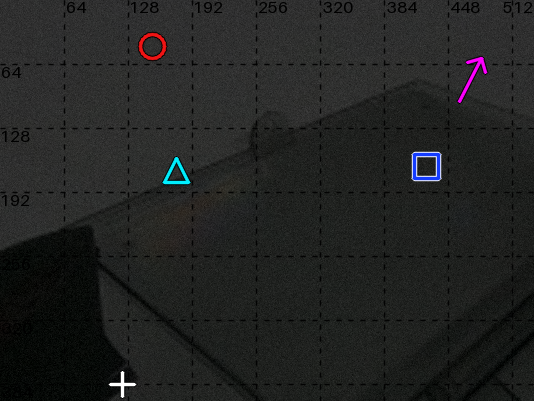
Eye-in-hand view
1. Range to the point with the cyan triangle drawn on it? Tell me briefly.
Close to 248 mm.
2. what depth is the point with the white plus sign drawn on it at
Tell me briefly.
186 mm, roughly.
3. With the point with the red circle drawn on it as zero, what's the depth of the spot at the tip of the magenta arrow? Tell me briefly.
Estimated 47 mm.
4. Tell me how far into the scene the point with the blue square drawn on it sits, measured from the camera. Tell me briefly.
I'd say 275 mm.
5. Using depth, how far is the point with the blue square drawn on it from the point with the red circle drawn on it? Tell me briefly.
That's roughly 132 mm.
